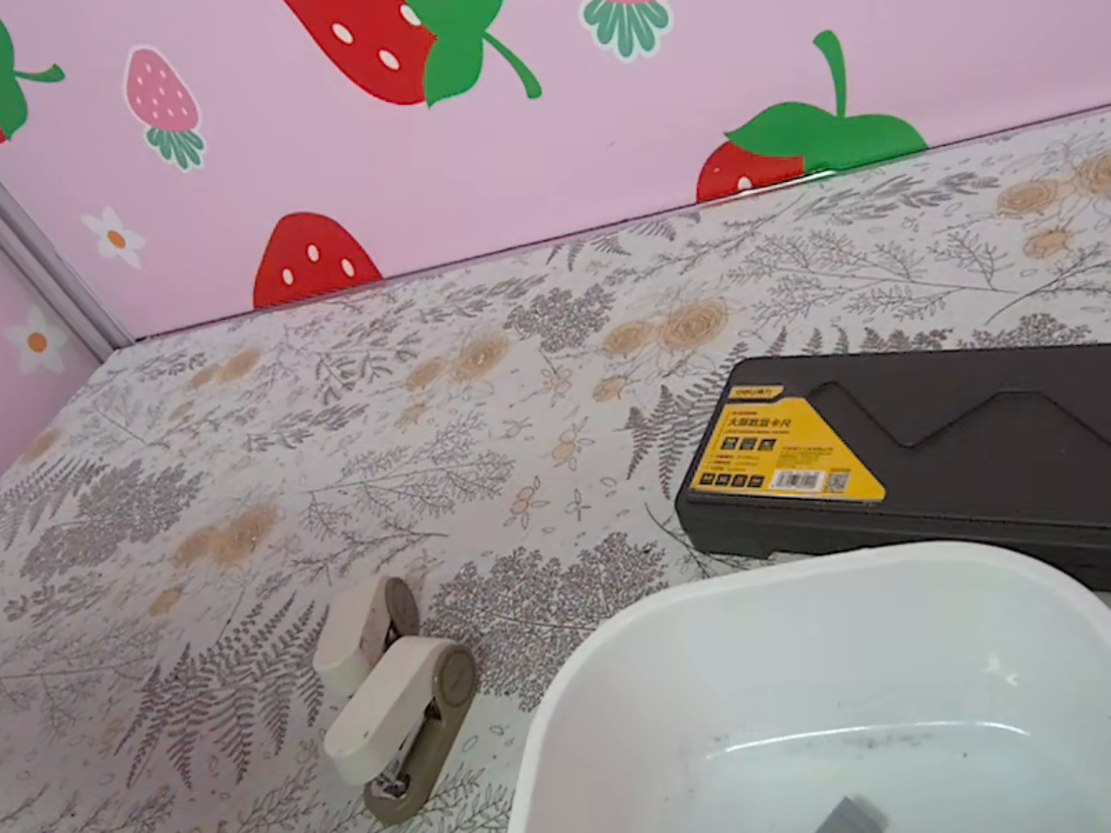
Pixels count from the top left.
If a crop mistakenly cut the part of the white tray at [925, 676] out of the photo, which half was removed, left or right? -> right
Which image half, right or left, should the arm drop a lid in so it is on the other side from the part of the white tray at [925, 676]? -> left
